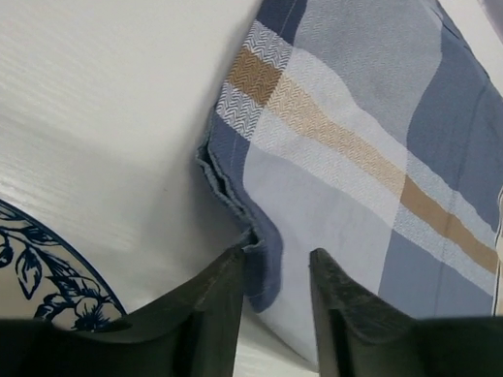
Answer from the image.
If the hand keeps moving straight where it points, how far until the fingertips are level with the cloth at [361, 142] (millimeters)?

About 150 mm, forward only.

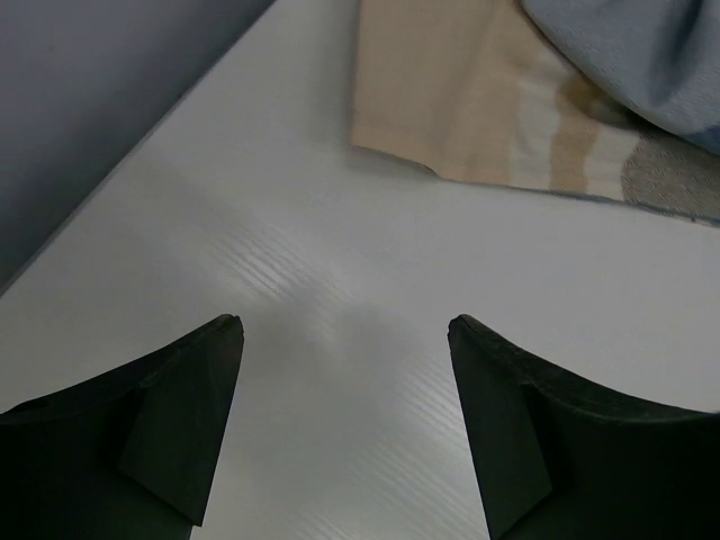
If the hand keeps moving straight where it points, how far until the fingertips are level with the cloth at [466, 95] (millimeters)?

About 161 mm, forward only.

